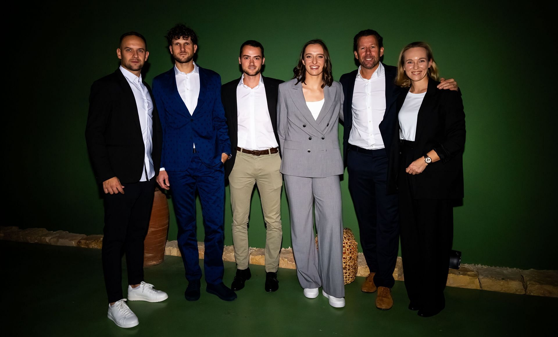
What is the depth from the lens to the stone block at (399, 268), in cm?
349.6
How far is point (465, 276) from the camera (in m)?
3.311
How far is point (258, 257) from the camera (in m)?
3.947
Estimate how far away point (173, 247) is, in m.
4.262
